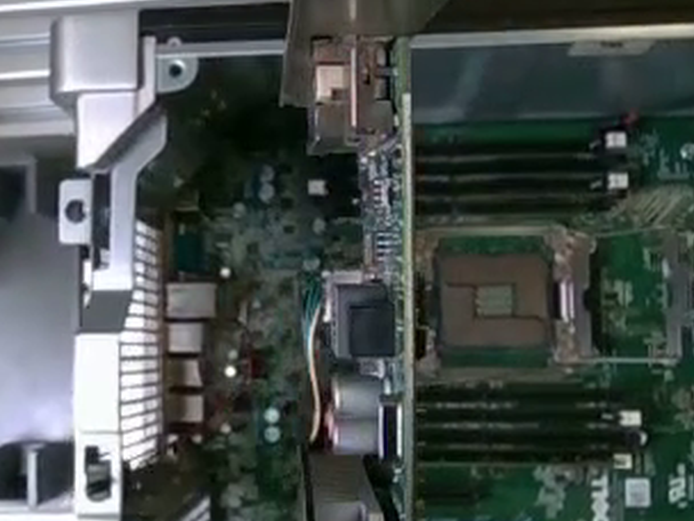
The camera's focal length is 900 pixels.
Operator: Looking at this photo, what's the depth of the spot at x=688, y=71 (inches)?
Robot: 15.1 inches
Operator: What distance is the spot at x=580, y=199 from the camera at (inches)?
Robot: 18.1 inches
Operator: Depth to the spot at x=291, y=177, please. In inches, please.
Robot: 18.5 inches
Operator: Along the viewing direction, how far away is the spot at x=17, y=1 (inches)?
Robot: 19.7 inches
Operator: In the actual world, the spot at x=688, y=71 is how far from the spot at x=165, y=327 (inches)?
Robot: 10.3 inches
